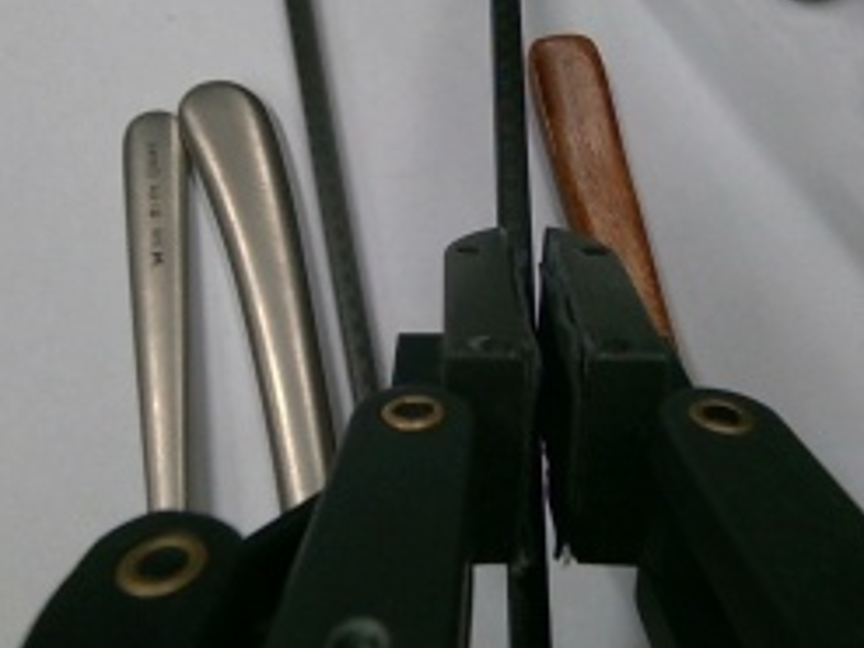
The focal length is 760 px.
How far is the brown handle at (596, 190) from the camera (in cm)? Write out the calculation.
Actual size ~ 1.5 cm
Edge pixels: (559, 200), (630, 182)
Apparent size = sqrt((630 - 559)**2 + (200 - 182)**2) = 73 px
Depth = focal length * actual size / apparent size = 760 * 1.5 / 73 = 15.6 cm
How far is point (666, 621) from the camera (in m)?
0.069
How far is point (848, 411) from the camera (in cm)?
13.8
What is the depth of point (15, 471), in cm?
13.5
